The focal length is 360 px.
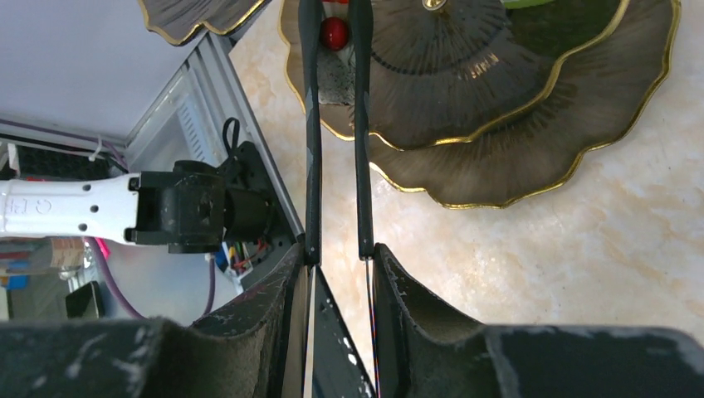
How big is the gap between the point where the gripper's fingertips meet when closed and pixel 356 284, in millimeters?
233

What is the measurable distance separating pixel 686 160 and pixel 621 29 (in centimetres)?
9.9

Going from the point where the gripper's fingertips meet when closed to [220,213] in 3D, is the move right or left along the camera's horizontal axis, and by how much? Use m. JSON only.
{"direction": "left", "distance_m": 0.123}

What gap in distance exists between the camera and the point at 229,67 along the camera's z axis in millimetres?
511

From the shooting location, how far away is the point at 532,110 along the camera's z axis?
11.26 inches

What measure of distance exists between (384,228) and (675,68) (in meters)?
0.252

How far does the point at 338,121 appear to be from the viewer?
0.751ft

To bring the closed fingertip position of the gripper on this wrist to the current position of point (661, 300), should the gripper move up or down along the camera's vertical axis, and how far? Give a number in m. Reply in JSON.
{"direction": "down", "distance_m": 0.047}

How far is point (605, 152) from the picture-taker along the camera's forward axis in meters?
0.263

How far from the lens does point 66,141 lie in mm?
584

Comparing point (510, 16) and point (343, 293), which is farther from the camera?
point (343, 293)

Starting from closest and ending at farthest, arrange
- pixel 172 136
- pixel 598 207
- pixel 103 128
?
1. pixel 598 207
2. pixel 172 136
3. pixel 103 128

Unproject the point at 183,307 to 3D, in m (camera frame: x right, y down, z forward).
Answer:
(-0.248, 0.155, 0.523)

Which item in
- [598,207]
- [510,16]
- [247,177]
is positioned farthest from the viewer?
[247,177]

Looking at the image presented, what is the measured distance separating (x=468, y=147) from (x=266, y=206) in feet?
0.783

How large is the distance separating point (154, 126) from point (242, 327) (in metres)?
0.651

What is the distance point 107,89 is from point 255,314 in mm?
644

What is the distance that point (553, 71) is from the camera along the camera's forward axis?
16.2 cm

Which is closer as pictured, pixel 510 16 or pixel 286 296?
pixel 286 296

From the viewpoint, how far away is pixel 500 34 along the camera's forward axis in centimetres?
19.0

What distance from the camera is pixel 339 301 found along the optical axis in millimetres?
382

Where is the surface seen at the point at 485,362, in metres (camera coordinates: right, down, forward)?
(0.013, 0.015, 0.034)

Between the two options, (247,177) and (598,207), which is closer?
(598,207)

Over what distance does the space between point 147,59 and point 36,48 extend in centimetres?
13.0

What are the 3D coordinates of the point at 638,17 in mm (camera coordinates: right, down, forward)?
(188, -121, 234)

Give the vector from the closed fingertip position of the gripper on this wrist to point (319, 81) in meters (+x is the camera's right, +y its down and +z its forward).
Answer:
(-0.010, -0.072, 0.006)

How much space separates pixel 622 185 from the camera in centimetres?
25.7
